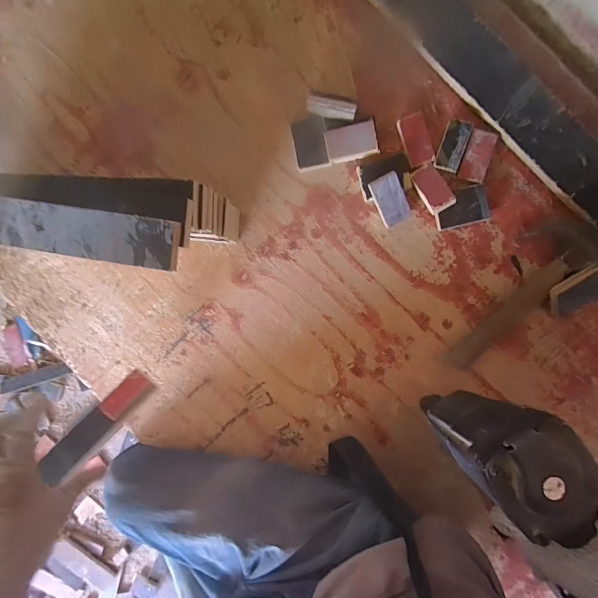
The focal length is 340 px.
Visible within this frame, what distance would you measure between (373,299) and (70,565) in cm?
169.8

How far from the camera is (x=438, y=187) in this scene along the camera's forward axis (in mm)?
451

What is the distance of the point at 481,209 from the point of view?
0.459m

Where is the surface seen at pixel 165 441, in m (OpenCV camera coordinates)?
(-0.214, 0.228, 0.551)

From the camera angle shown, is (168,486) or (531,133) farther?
(168,486)

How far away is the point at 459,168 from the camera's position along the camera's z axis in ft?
1.473

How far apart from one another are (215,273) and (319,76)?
0.308 metres

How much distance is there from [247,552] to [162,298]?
0.356 meters

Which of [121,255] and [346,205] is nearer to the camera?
[121,255]

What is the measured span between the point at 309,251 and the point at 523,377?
34.8 cm

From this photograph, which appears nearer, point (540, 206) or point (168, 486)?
point (540, 206)

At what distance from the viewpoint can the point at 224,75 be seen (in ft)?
1.573

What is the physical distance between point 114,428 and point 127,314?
0.546 feet

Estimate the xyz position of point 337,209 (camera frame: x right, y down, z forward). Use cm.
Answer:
(5.4, -12.5, 48.2)

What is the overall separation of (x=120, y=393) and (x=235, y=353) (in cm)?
16.6

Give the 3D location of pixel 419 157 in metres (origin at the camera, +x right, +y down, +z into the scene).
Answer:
(0.160, -0.188, 0.457)

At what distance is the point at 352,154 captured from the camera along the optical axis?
18.33 inches

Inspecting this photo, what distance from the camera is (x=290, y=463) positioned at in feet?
1.729

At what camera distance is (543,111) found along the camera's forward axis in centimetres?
43.6

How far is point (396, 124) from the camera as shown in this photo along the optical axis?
1.505 ft

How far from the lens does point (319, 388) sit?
0.510 m

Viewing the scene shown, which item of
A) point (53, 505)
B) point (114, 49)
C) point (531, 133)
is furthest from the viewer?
point (114, 49)

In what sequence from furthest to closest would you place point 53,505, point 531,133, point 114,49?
point 114,49
point 531,133
point 53,505
